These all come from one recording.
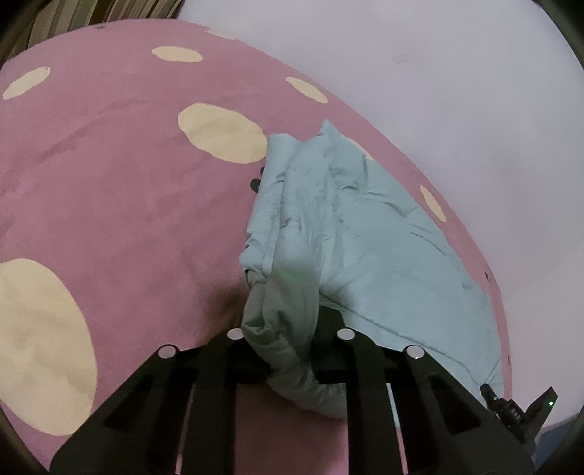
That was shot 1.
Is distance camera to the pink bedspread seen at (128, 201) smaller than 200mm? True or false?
true
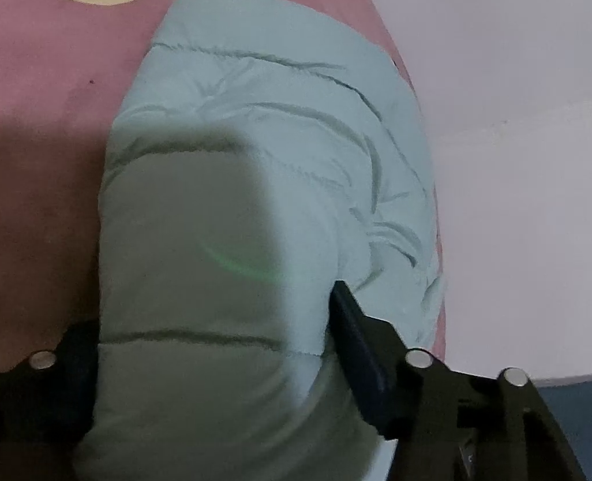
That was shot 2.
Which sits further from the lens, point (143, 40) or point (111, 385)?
point (143, 40)
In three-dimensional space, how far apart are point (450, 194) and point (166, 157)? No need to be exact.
about 937mm
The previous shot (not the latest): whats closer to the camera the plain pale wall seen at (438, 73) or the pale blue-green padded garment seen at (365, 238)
the pale blue-green padded garment
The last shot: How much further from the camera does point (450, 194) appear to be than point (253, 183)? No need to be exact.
about 808mm
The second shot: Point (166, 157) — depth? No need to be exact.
about 91mm
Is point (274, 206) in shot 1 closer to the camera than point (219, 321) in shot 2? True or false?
false
